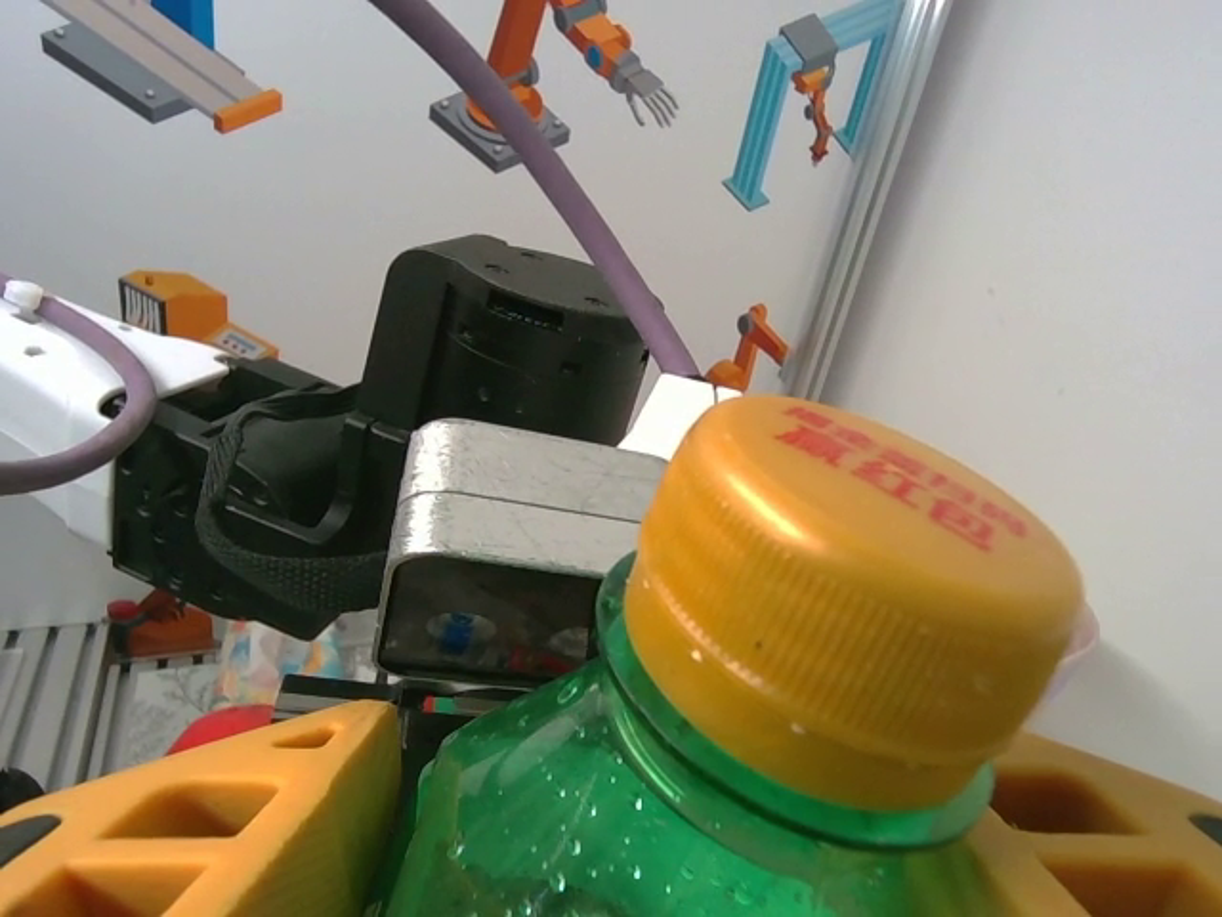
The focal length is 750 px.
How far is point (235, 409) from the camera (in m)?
0.24
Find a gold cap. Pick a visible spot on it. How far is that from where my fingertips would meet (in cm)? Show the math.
Where the fingertips would meet: pixel (617, 731), depth ≈ 9.4 cm
Gold cap: pixel (846, 606), depth ≈ 5.0 cm
Ahead = object depth − fingertip depth = 5.0 − 9.4 = -4.4 cm
Right of the fingertips ≈ 1.5 cm
Down from the fingertips ≈ -2.4 cm
Distance = √(ahead² + right² + down²) = √((-4.4)² + 1.5² + (-2.4)²) = 5.2 cm
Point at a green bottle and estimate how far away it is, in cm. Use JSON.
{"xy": [829, 640], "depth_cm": 5.0}
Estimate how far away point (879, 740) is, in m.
0.05
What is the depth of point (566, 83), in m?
0.66
